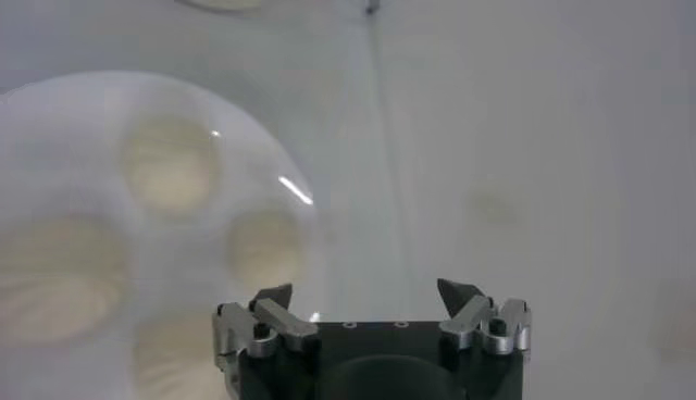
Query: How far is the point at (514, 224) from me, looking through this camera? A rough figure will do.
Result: I'd estimate 0.46 m.
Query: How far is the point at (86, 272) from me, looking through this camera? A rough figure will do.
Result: I'd estimate 0.26 m.
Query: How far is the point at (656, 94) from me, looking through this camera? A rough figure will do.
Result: I'd estimate 0.37 m.
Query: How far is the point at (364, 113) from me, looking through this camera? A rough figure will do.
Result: I'd estimate 0.55 m.
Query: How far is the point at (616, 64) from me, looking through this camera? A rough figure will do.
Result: I'd estimate 0.39 m.
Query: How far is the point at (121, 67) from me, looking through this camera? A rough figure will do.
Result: I'd estimate 0.31 m.
